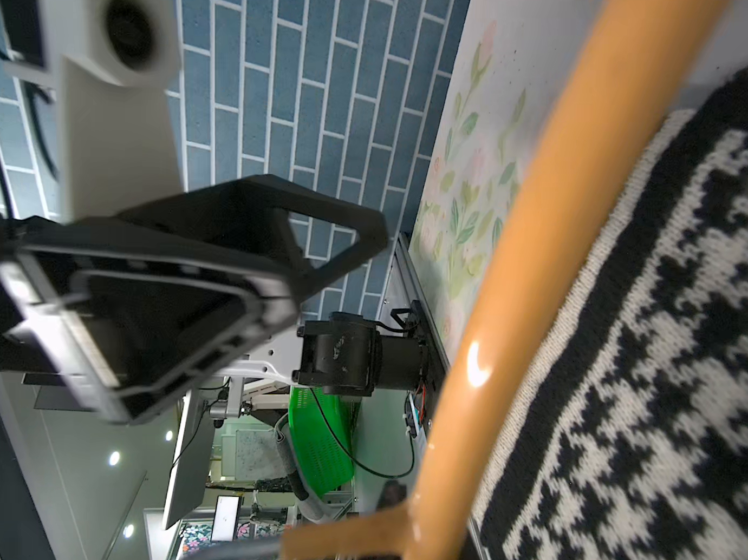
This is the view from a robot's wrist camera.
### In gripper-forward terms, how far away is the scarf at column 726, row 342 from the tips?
approx. 4.0 centimetres

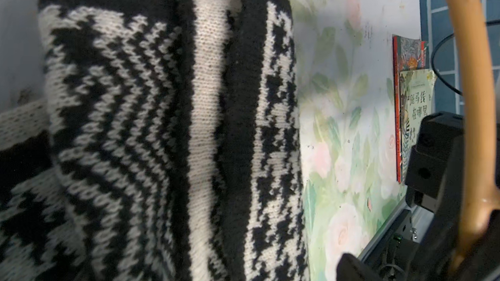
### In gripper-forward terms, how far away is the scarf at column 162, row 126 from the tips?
approx. 2.9 centimetres

